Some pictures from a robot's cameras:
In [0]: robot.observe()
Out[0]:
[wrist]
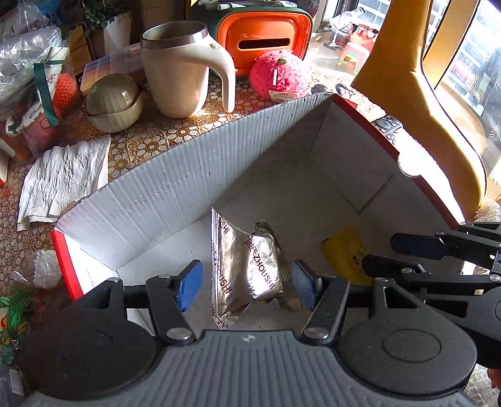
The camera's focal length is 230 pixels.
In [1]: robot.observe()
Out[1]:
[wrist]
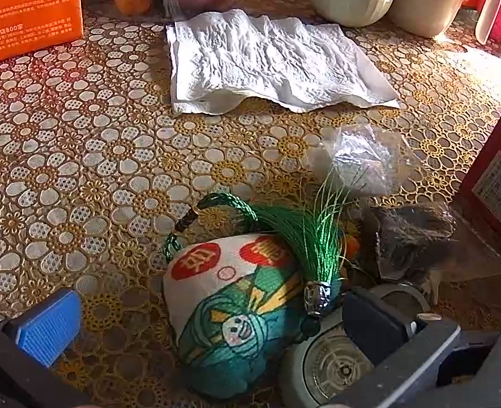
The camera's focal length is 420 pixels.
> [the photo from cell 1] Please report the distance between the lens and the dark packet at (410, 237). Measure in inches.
7.5 inches
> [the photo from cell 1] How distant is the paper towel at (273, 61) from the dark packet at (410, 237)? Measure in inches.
7.5 inches
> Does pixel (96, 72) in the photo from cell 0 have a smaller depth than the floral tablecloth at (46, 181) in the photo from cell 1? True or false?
false
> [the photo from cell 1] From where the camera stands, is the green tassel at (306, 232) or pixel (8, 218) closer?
the green tassel at (306, 232)
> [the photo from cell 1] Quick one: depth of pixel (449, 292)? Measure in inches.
8.3 inches
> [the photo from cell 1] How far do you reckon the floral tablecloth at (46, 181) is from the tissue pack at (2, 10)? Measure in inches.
5.9 inches
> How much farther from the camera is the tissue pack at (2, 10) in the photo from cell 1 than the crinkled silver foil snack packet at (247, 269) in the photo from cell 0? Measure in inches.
2.9 inches
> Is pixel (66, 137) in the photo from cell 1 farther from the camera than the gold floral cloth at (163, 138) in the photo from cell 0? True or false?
false
